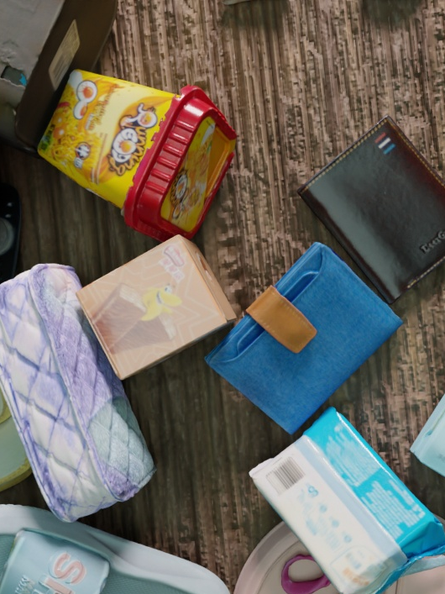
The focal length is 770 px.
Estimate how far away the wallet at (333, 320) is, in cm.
61.7
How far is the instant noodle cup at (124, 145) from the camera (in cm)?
62.1
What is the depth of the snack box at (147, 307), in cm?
62.0
